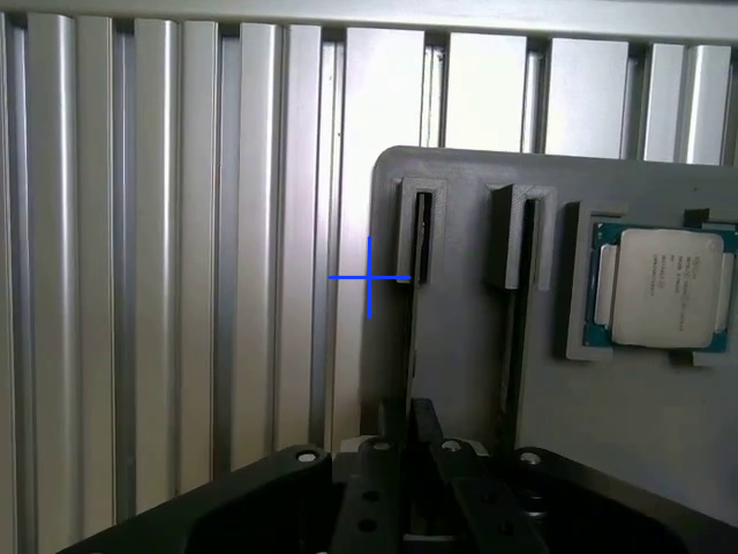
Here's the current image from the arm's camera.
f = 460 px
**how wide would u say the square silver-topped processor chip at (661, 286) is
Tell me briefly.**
Probably around 0.040 m.

